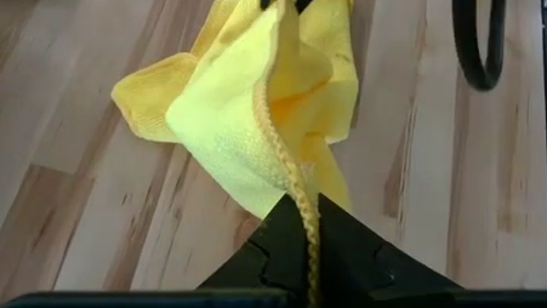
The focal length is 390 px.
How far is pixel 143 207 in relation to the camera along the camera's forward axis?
0.271 metres

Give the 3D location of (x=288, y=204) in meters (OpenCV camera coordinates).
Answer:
(0.004, 0.012, 0.095)

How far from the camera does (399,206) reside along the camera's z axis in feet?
1.021

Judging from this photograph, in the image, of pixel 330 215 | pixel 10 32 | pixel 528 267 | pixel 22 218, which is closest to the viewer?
pixel 330 215

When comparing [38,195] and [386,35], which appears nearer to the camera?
[38,195]

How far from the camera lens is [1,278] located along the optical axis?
24.2 cm

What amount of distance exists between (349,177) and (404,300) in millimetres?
266

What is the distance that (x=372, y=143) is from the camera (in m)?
0.322

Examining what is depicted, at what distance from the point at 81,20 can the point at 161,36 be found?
0.062 m

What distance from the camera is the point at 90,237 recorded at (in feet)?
0.851

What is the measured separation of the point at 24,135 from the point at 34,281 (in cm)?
9.8

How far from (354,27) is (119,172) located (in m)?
0.235

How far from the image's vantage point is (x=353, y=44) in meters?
0.347

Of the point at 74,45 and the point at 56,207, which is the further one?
the point at 74,45

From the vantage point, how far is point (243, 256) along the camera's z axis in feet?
0.225

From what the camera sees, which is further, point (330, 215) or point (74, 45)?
point (74, 45)

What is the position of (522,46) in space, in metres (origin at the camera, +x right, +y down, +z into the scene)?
(0.250, -0.108, 0.388)

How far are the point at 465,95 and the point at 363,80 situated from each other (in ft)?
0.327

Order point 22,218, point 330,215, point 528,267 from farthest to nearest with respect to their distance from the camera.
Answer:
1. point 528,267
2. point 22,218
3. point 330,215

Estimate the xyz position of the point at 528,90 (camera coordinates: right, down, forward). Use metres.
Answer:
(0.245, -0.061, 0.373)

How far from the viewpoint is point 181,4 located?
32.2 centimetres

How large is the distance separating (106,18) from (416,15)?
27.9cm

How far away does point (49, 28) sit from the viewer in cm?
29.3
